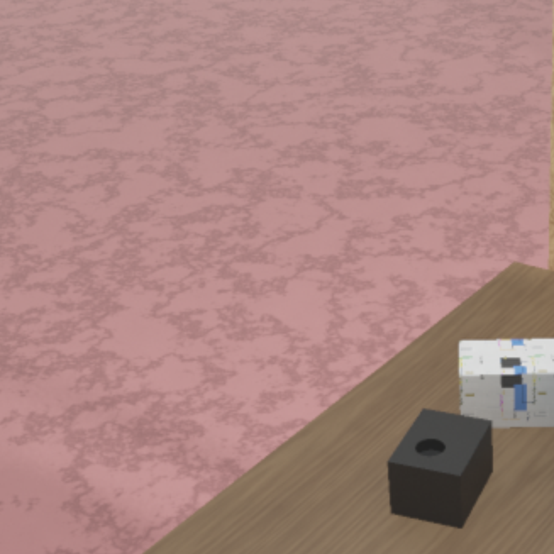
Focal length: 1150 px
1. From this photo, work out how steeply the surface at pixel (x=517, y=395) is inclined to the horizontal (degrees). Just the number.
90
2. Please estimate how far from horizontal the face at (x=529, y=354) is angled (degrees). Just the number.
0
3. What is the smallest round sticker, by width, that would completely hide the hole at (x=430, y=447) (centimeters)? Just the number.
2.4
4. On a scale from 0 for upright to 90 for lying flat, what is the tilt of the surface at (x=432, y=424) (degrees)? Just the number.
90
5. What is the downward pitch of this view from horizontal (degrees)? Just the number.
26
